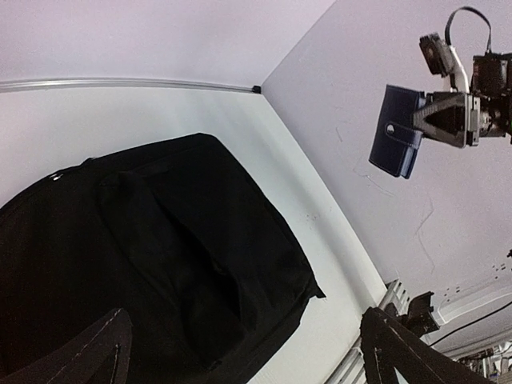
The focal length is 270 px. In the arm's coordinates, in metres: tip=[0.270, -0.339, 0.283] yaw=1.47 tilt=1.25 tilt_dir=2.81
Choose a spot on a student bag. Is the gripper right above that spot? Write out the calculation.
Student bag: at (161, 240)
Spot straight below the gripper: (118, 354)
Gap right in the picture ≈ -0.004 m
Gap up in the picture ≈ 0.106 m
Picture right, in the arm's axes = (cos(yaw), sin(yaw)) = (cos(1.47), sin(1.47)) = (0.101, 0.995)
Picture up, in the arm's axes = (-sin(yaw), cos(yaw)) = (-0.995, 0.101)
Move = gap right × picture right + gap up × picture up = -0.004 × (0.101, 0.995) + 0.106 × (-0.995, 0.101) = (-0.106, 0.007) m
New position = tip + move = (0.270, -0.339) + (-0.106, 0.007) = (0.164, -0.332) m
Length of the move = √((-0.106)² + 0.007²) = 0.106 m
Lined up (within 0.02 m)? 0.106 ≥ 0.02, so no
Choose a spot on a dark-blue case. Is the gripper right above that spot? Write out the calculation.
Dark-blue case: at (395, 144)
Spot straight below the gripper: (118, 354)
Gap right in the picture ≈ 0.179 m
Gap up in the picture ≈ 0.202 m
Picture right, in the arm's axes = (cos(yaw), sin(yaw)) = (cos(1.47), sin(1.47)) = (0.101, 0.995)
Picture up, in the arm's axes = (-sin(yaw), cos(yaw)) = (-0.995, 0.101)
Move = gap right × picture right + gap up × picture up = 0.179 × (0.101, 0.995) + 0.202 × (-0.995, 0.101) = (-0.183, 0.199) m
New position = tip + move = (0.270, -0.339) + (-0.183, 0.199) = (0.087, -0.140) m
Length of the move = √((-0.183)² + 0.199²) = 0.270 m
Lined up (within 0.02 m)? 0.270 ≥ 0.02, so no
